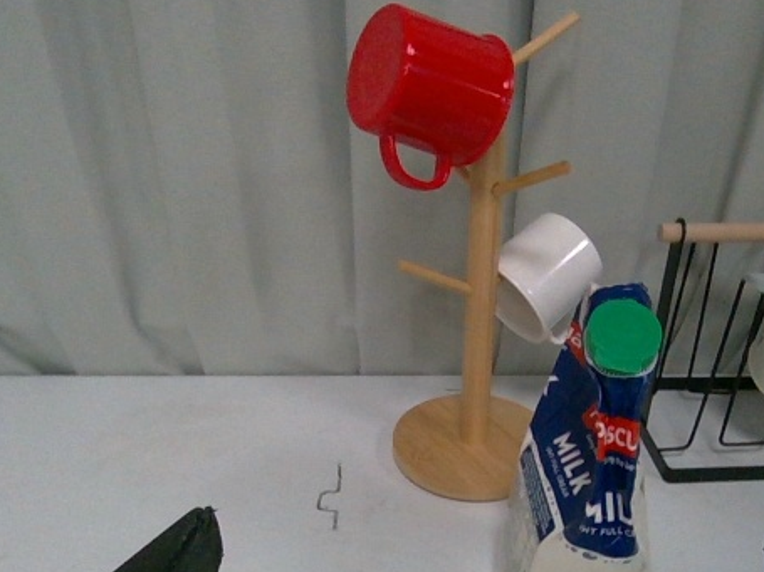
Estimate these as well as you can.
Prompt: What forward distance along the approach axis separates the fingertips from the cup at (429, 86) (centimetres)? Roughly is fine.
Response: about 29 cm

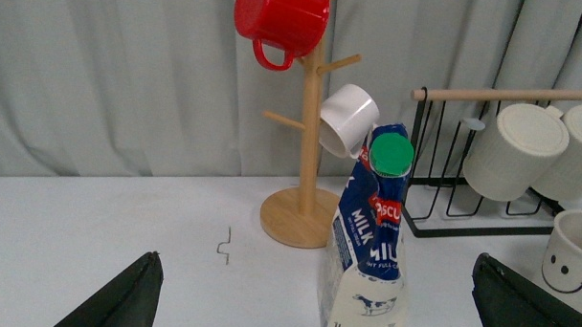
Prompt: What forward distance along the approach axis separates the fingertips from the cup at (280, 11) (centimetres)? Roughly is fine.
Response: about 29 cm

